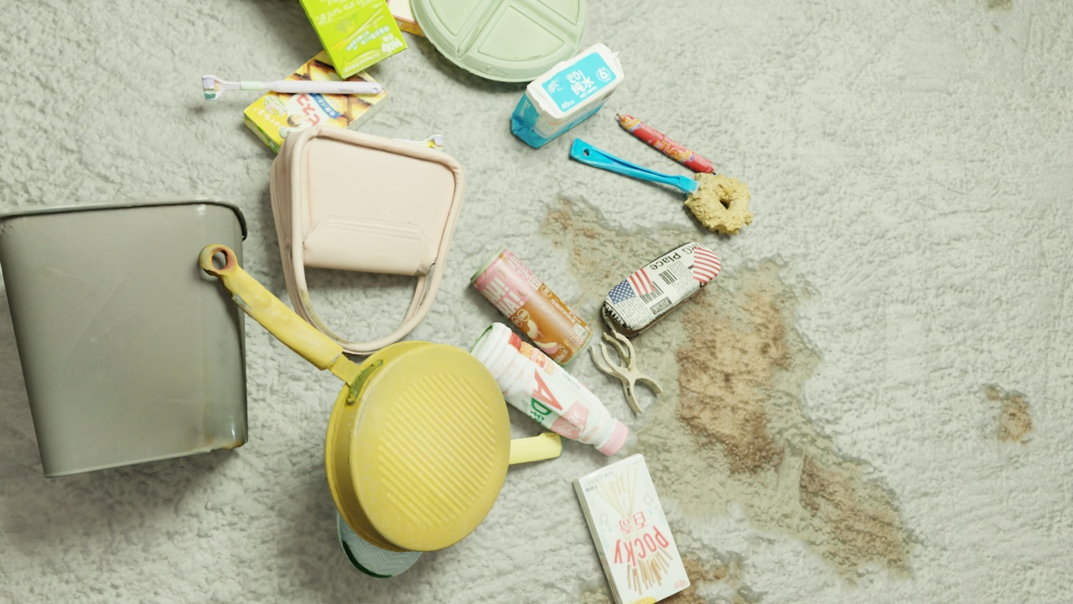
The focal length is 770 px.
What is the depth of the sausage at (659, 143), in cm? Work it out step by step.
Opposite edges: (616, 116), (713, 173)
Physical size across the line of sight ≈ 14.7 cm
Apparent size = √((713 − 616)² + (173 − 116)²) = 113 px
Distance = focal length × physical size / apparent size = 770 × 14.7 / 113 = 100.2 cm
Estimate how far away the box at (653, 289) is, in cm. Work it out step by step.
Opposite edges: (607, 324), (711, 249)
Physical size across the line of sight ≈ 15.3 cm
Apparent size = √((711 − 607)² + (324 − 249)²) = 128 px
Distance = focal length × physical size / apparent size = 770 × 15.3 / 128 = 92.0 cm
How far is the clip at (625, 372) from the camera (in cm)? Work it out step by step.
Opposite edges: (605, 332), (658, 395)
Physical size across the line of sight ≈ 9.8 cm
Apparent size = √((658 − 605)² + (395 − 332)²) = 82 px
Distance = focal length × physical size / apparent size = 770 × 9.8 / 82 = 92.0 cm
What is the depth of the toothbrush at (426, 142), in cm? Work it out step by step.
Opposite edges: (279, 135), (443, 142)
Physical size across the line of sight ≈ 18.5 cm
Apparent size = √((443 − 279)² + (142 − 135)²) = 164 px
Distance = focal length × physical size / apparent size = 770 × 18.5 / 164 = 86.9 cm
